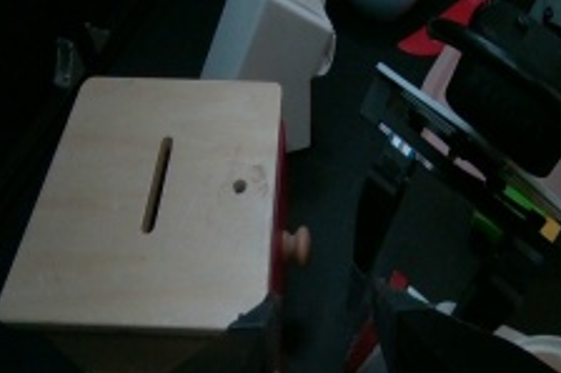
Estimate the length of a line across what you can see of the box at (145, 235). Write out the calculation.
Real span ≈ 15.0 cm
Opposite edges: (26, 231), (276, 241)
Span in the image = √((276 - 26)² + (241 - 231)²) = 250 px
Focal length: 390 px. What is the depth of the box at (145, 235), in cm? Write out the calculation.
Depth = focal length × real span / span in the image = 390 × 15.0 / 250 = 23.4 cm
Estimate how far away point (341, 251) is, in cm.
35.2
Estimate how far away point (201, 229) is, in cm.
23.4
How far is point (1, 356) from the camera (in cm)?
31.3
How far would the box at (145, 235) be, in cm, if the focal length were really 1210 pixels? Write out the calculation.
Depth = focal length × real span / span in the image = 1210 × 15.0 / 250 = 72.6 cm
